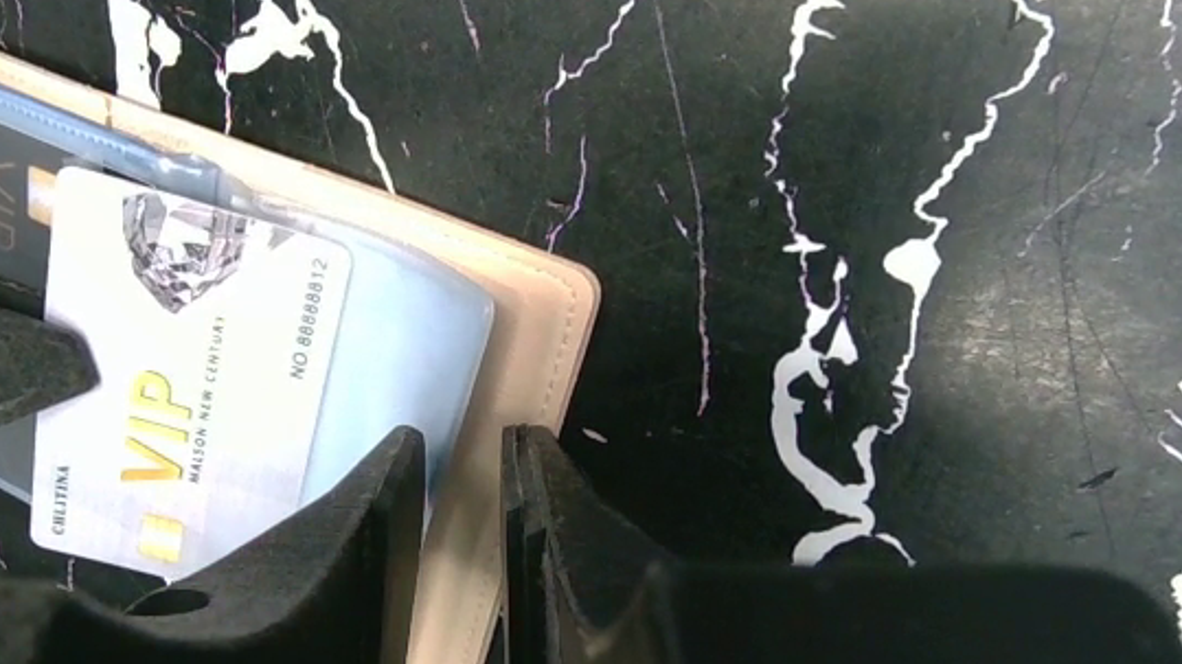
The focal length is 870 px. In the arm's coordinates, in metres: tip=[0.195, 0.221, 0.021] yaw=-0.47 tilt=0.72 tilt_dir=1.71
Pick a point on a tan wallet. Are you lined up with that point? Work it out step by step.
Tan wallet: at (547, 296)
Going straight down, the gripper lands at: (462, 439)
Error right in the image ≈ 0.012 m
Error up in the image ≈ 0.026 m
Image right, in the arm's axes = (cos(yaw), sin(yaw)) = (cos(-0.47), sin(-0.47)) = (0.892, -0.453)
Image up, in the arm's axes = (-sin(yaw), cos(yaw)) = (0.453, 0.892)
Move = error right × image right + error up × image up = 0.012 × (0.892, -0.453) + 0.026 × (0.453, 0.892) = (0.022, 0.018) m
Target = tip + move = (0.195, 0.221) + (0.022, 0.018) = (0.217, 0.239) m
Length of the move = √(0.022² + 0.018²) = 0.028 m
Lined up (within 0.02 m)? 0.028 ≥ 0.02, so no
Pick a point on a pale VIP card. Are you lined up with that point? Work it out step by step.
Pale VIP card: at (207, 307)
Going straight down, the gripper lands at: (462, 439)
Error right in the image ≈ -0.050 m
Error up in the image ≈ 0.019 m
Image right, in the arm's axes = (cos(yaw), sin(yaw)) = (cos(-0.47), sin(-0.47)) = (0.892, -0.453)
Image up, in the arm's axes = (-sin(yaw), cos(yaw)) = (0.453, 0.892)
Move = error right × image right + error up × image up = -0.050 × (0.892, -0.453) + 0.019 × (0.453, 0.892) = (-0.036, 0.040) m
Target = tip + move = (0.195, 0.221) + (-0.036, 0.040) = (0.159, 0.261) m
Length of the move = √((-0.036)² + 0.040²) = 0.054 m
Lined up (within 0.02 m)? 0.054 ≥ 0.02, so no
